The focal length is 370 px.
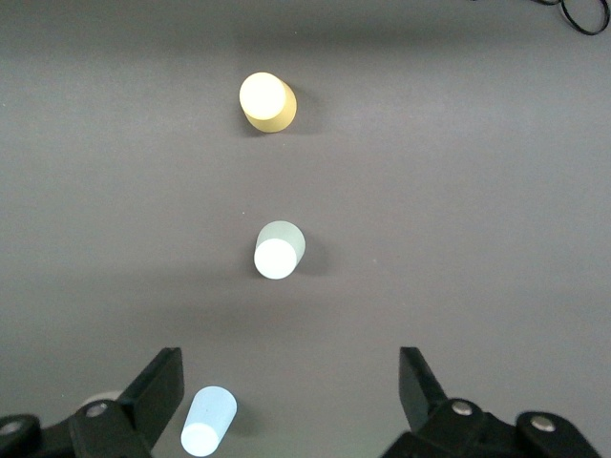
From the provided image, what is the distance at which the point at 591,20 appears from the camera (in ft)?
1.665

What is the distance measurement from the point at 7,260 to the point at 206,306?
1.084ft

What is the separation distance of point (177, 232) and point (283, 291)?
19.0 cm

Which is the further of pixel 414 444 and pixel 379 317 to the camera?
pixel 379 317

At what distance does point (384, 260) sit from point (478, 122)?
0.809ft

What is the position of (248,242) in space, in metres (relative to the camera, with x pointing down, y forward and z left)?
(0.019, 0.576, 0.092)

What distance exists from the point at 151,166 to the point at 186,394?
0.386m

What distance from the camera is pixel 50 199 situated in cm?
57.1

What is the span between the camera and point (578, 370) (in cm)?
60.5

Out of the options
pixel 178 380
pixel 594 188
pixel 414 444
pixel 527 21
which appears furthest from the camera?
pixel 594 188

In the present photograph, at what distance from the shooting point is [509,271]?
57.6 cm

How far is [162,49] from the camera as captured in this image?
527mm

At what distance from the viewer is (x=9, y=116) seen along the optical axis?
1.800 feet

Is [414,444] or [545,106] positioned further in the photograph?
[545,106]

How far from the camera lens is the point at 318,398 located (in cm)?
62.4

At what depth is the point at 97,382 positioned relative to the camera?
62.8 cm

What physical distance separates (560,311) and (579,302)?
1.21 inches

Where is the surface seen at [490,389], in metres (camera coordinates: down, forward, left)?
(0.268, 0.615, -0.306)

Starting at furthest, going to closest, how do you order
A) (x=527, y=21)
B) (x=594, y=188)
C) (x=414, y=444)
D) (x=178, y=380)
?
(x=594, y=188)
(x=527, y=21)
(x=178, y=380)
(x=414, y=444)

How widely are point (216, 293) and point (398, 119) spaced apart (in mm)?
388

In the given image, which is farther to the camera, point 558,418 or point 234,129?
point 234,129

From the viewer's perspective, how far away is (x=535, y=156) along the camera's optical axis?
0.543 meters

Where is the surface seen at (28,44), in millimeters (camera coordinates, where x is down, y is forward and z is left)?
(-269, 529, 404)
